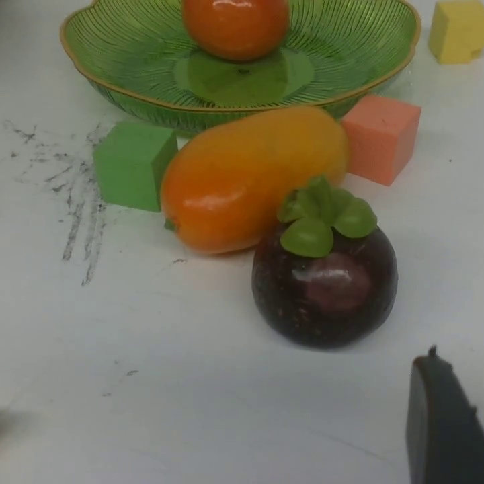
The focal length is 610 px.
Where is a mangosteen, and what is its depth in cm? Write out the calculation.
Location: (325, 276)
Endpoints: (289, 339), (368, 204)
Size in the image = √((368 - 289)² + (339 - 204)²) = 156 px
Real size ≈ 6.5 cm
Depth = focal length × real size / size in the image = 610 × 6.5 / 156 = 25.4 cm
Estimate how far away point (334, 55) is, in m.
0.478
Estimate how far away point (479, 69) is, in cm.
46.1
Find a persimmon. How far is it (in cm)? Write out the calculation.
Location: (236, 27)
Endpoints: (187, 30), (287, 30)
Size in the image = 287 - 187 = 100 px
Real size ≈ 7.6 cm
Depth = focal length × real size / size in the image = 610 × 7.6 / 100 = 46.4 cm
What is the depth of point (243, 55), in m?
0.459
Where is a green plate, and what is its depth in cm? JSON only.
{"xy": [188, 91], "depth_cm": 44.0}
